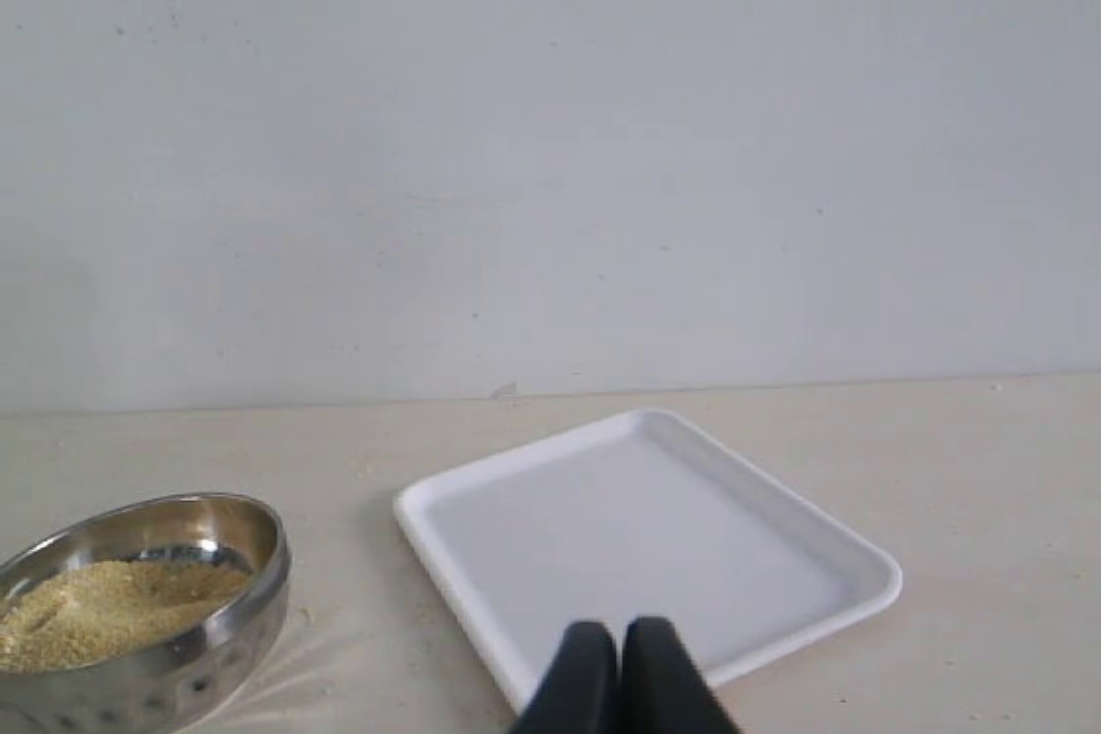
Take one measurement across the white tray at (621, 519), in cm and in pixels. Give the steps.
True size ~ 19.7 cm
Edge pixels: (459, 617), (809, 502)
Size in the image = sqrt((809 - 459)**2 + (617 - 502)**2) = 368 px
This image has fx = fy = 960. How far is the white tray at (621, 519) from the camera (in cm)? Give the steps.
Distance from the camera = focal length * true size / size in the image = 960 * 19.7 / 368 = 51.4 cm
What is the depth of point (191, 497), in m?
0.500
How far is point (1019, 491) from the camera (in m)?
0.535
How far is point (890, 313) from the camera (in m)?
0.648
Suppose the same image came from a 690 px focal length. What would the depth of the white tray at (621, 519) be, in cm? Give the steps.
Distance from the camera = focal length * true size / size in the image = 690 * 19.7 / 368 = 36.9 cm
